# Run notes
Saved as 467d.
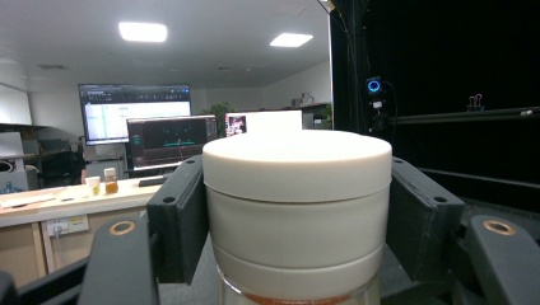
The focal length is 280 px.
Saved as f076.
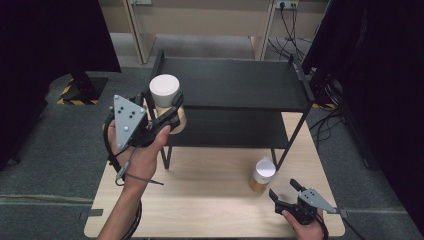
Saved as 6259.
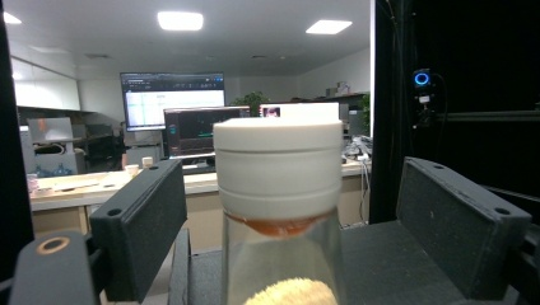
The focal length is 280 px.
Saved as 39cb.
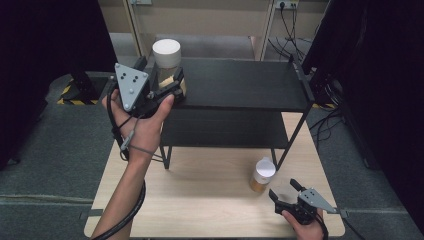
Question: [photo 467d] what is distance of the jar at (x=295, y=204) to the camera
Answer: ~6.6 centimeters

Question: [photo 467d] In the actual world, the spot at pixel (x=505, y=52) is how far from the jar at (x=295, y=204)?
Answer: ~111.2 centimeters

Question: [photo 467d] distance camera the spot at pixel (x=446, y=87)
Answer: ~101.1 centimeters

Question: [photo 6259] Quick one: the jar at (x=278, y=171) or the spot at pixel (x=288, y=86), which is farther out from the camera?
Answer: The spot at pixel (x=288, y=86)

